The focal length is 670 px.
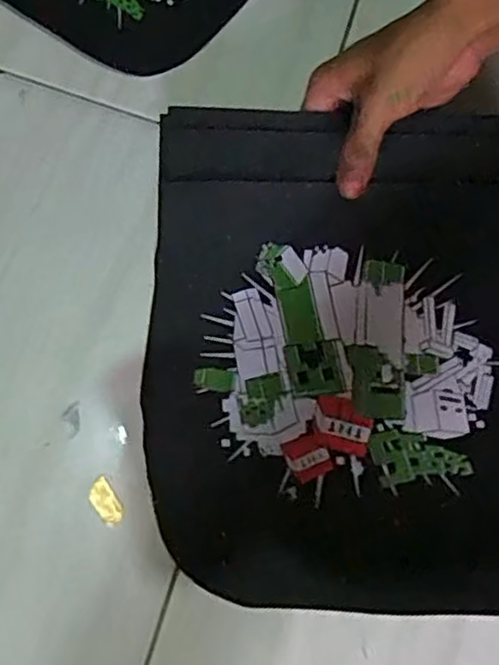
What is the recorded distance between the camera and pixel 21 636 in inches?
15.64

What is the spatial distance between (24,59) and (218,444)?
306 millimetres

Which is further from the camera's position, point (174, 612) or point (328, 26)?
point (328, 26)

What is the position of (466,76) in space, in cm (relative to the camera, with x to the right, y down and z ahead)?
(13.2, -15.6, 39.6)

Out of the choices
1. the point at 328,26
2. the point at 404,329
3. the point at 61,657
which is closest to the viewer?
the point at 61,657

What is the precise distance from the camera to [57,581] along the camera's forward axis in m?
0.404

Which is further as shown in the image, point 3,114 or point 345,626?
point 3,114

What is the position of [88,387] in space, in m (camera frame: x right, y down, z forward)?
(-0.101, 0.032, 0.420)

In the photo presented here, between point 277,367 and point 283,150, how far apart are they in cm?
13.9

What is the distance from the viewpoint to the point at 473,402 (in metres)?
0.441

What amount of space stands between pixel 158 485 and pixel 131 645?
0.084 metres

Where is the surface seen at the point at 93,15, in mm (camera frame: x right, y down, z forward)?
(-121, -245, 474)

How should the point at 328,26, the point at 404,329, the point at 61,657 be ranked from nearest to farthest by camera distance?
the point at 61,657
the point at 404,329
the point at 328,26

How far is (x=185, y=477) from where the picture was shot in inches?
16.16

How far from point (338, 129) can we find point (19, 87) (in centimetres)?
23.4

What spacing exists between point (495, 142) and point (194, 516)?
29.2 centimetres

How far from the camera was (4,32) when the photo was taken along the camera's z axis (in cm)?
45.7

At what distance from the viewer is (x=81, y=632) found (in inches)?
15.86

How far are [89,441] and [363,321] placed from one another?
0.187 meters

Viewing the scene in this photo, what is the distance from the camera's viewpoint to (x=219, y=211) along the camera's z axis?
0.431 meters

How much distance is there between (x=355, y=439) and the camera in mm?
427

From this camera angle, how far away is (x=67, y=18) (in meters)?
0.470
